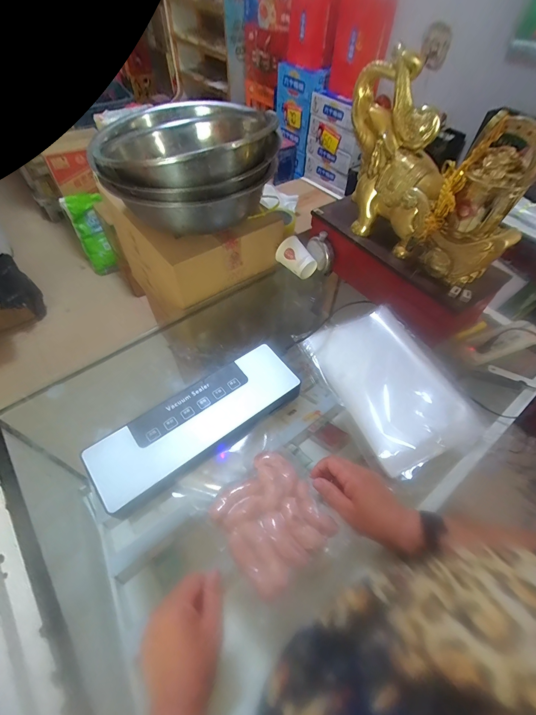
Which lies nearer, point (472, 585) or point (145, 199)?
point (472, 585)

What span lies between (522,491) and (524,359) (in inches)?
40.27

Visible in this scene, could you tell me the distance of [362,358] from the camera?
2.020ft

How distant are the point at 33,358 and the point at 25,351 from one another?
0.064 meters

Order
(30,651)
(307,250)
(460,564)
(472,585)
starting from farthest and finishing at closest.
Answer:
(307,250), (30,651), (460,564), (472,585)

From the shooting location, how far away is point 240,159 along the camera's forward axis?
24.06 inches

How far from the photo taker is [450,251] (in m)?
0.562

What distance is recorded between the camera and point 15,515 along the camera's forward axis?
46.9 centimetres

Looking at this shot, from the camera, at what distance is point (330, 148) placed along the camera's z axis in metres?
1.913

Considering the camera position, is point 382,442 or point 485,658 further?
point 382,442

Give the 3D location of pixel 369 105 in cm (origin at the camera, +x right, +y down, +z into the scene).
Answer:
(18.8, -46.5, 59.1)

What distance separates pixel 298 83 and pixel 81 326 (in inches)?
76.12

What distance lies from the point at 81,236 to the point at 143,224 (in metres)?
1.670

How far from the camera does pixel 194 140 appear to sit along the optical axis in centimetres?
70.5

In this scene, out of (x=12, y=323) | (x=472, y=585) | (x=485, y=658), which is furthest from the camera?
(x=12, y=323)

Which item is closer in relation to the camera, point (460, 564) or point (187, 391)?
point (460, 564)

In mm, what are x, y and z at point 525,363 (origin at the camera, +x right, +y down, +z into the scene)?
(543, 13, 676)

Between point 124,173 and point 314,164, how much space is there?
1.803 metres

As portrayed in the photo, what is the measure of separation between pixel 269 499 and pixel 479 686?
0.318 meters

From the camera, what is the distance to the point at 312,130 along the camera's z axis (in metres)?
1.955

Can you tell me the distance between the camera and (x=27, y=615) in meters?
0.402

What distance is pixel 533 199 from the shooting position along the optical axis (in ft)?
3.479

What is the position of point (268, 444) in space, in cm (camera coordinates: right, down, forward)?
(0.1, 14.1, 52.0)
